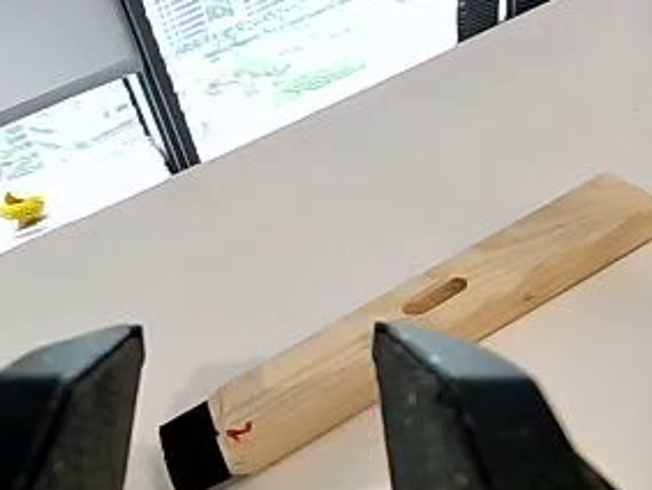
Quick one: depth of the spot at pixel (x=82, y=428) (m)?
0.070 metres.
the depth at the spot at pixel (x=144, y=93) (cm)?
I'd say 141.2 centimetres.
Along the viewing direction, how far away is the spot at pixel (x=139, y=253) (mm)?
I'd say 433 millimetres.
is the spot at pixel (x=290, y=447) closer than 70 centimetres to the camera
yes
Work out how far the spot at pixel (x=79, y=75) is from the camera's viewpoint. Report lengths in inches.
About 52.5 inches.
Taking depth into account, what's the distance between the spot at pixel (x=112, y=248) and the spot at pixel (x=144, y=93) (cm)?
103.6 centimetres or so.
